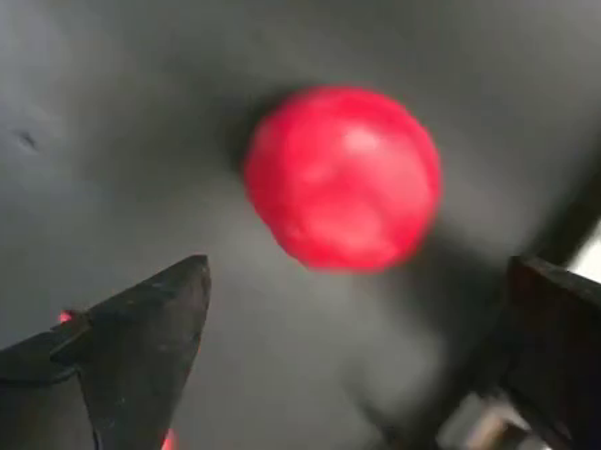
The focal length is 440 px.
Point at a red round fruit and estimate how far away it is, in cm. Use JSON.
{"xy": [342, 173], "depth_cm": 14.5}
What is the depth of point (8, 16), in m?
0.159
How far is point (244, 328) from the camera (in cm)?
21.1
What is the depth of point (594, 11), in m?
0.211
